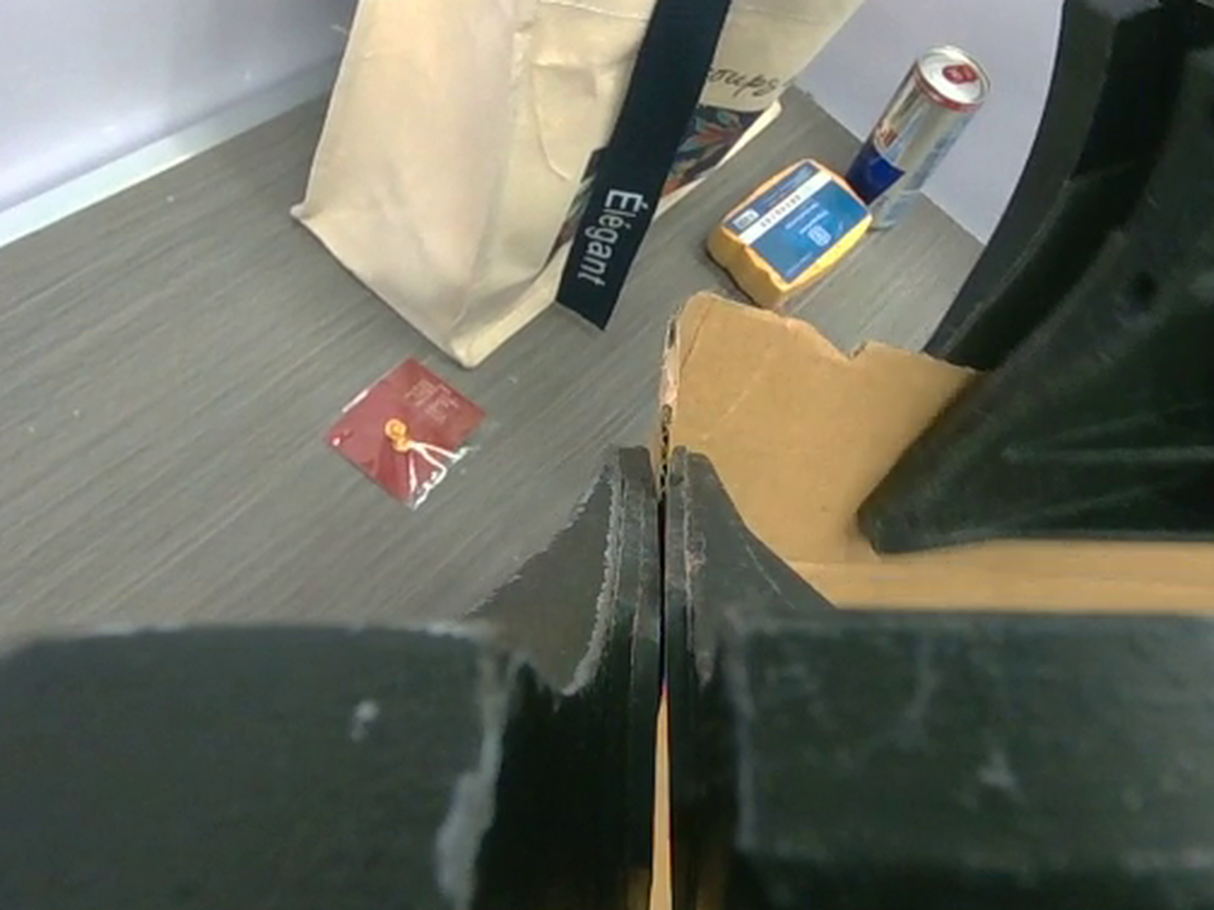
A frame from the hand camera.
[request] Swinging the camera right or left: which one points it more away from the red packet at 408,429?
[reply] Right
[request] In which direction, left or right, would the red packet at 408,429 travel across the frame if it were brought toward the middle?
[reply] Right
